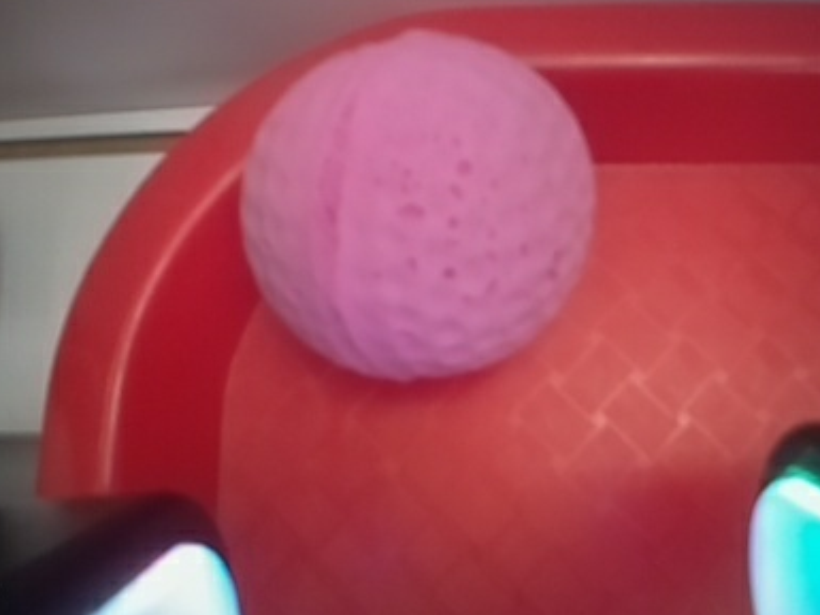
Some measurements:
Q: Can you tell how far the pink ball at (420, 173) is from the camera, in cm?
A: 6.6 centimeters.
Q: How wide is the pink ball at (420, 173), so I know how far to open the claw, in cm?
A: 3.8 centimeters.
